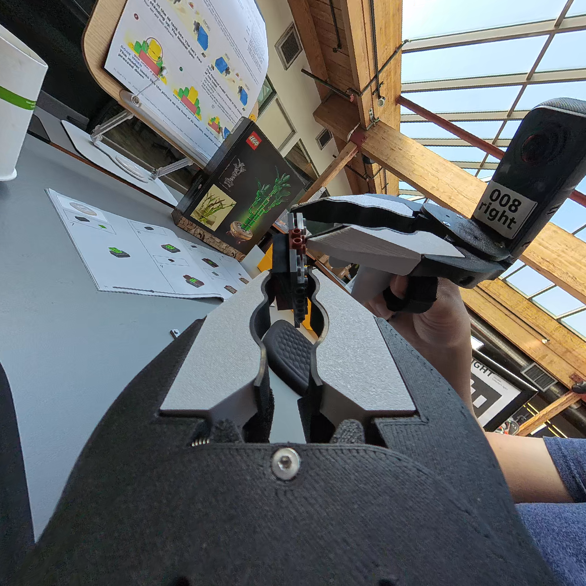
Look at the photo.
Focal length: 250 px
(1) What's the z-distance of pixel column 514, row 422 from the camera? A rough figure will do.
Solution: 3.7 m
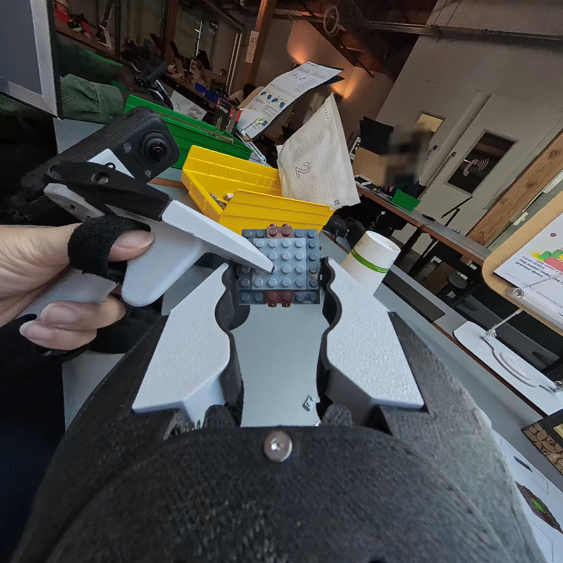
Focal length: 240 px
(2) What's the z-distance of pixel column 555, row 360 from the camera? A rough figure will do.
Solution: 1.0 m
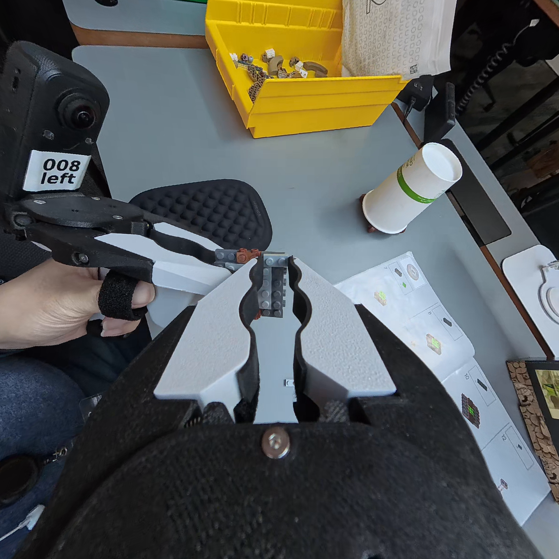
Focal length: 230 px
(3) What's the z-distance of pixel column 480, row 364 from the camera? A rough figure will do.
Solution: 0.4 m
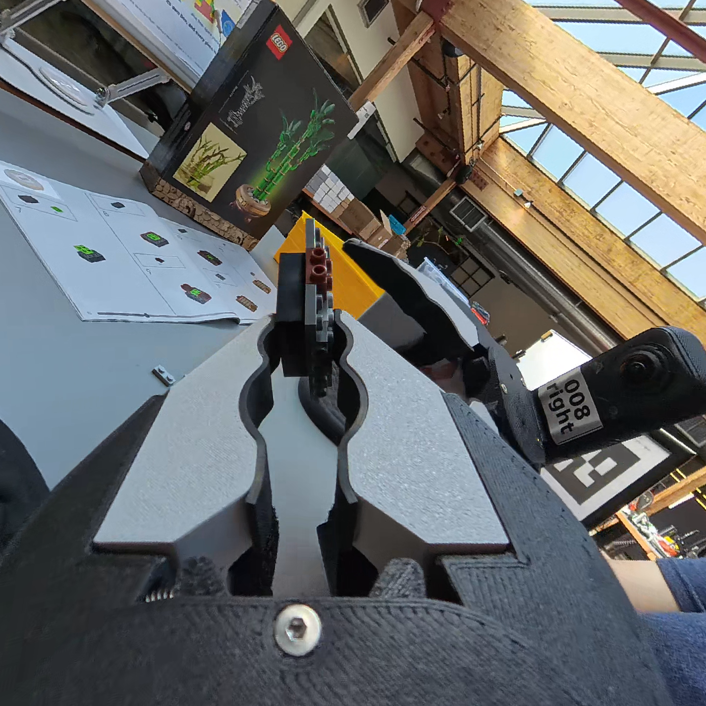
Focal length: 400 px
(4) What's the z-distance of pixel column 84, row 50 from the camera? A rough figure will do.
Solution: 3.0 m
